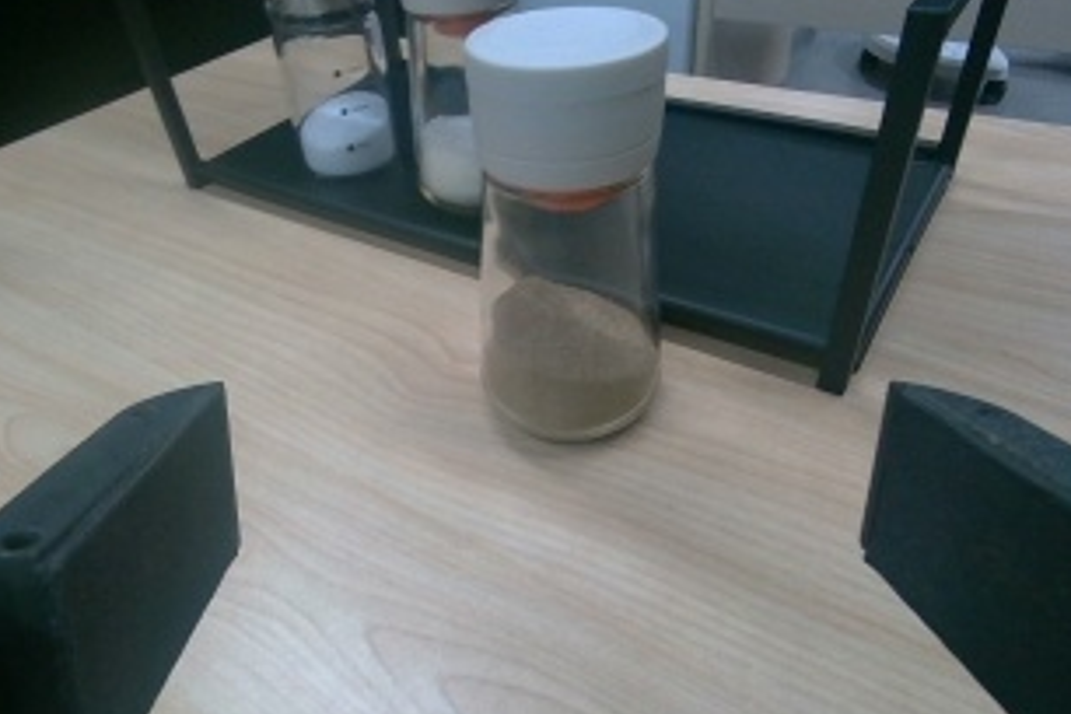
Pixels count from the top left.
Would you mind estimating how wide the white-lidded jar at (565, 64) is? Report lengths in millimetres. about 53 millimetres
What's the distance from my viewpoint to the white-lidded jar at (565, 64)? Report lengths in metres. about 0.197 metres
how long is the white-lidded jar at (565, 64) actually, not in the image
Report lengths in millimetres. about 142 millimetres
